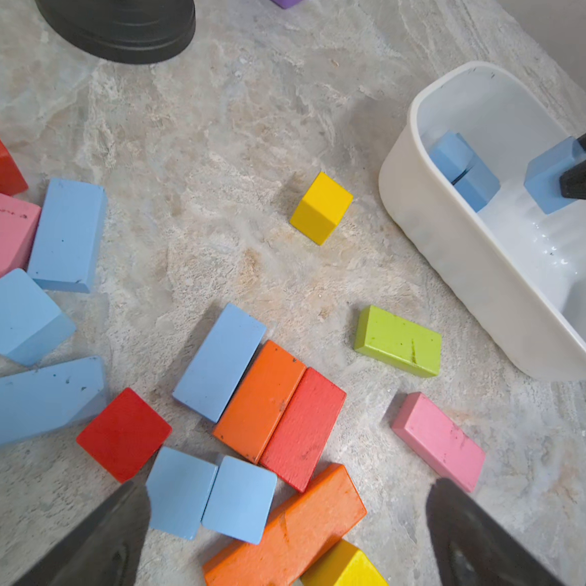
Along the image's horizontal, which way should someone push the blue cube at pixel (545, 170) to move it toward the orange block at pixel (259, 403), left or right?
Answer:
left
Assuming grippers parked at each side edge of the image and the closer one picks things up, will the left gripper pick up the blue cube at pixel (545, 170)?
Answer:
no
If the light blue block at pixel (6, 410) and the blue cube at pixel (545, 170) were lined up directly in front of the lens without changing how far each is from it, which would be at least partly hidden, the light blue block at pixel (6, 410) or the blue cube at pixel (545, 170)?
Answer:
the blue cube
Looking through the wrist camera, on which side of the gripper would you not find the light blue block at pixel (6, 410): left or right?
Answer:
right
